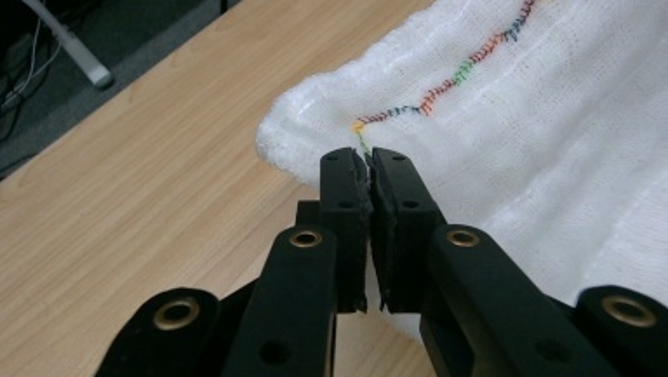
- Of the two, the spot at (38, 70) and the cloth at (578, 131), which one is farther back?
- the spot at (38, 70)
- Checking: how far is the spot at (166, 117) from my camera right now? In inches, please.
- 10.6 inches
- How far off is the spot at (273, 60) from whoever took this picture? In inches, please.
- 11.0 inches
- Give me the depth of the spot at (6, 94). In inches, please.
- 58.1 inches
- Nearer to camera: the spot at (644, 105), or the spot at (493, 105)?
- the spot at (493, 105)
- Work out how far the spot at (268, 68) is from the camera's viewpoint. In inches, please.
- 10.8 inches
- I'd like to know the distance between the cloth at (578, 131) and the spot at (273, 60). In inches, please.
- 8.1 inches
